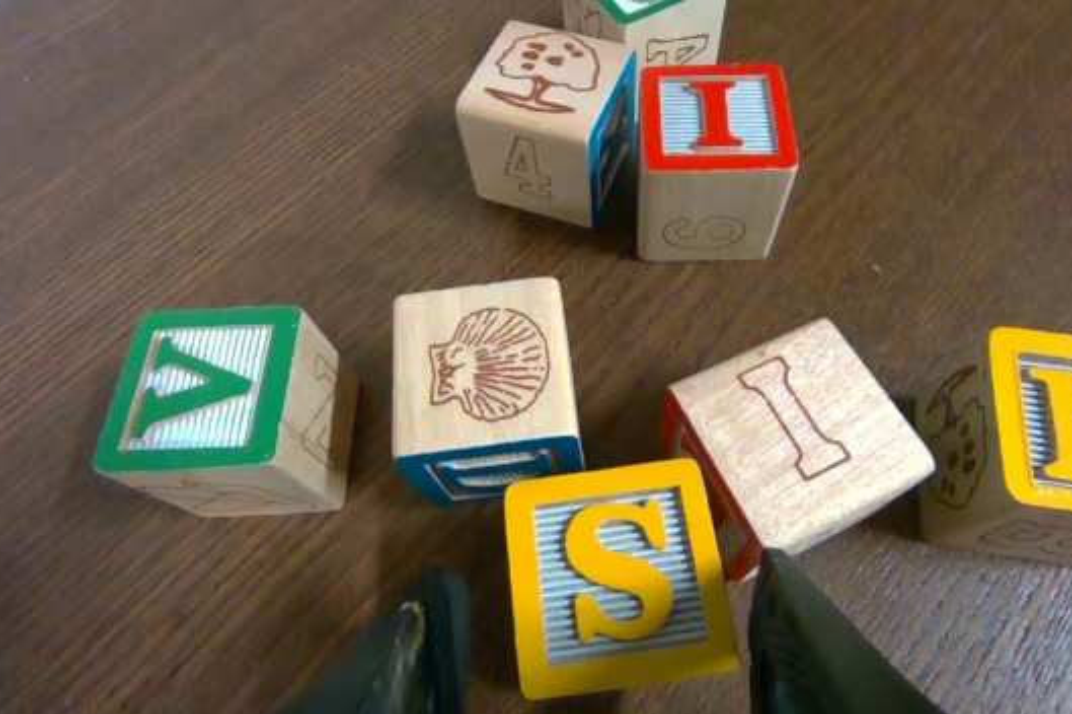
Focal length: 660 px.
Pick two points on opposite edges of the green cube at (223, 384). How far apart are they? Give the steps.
Real span ≈ 4.0 cm
Edge pixels: (223, 309), (223, 516)
Span in pixels = 516 - 309 = 207 px
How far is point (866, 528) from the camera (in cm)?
12.5
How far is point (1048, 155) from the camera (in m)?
0.163
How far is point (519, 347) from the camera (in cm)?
11.1
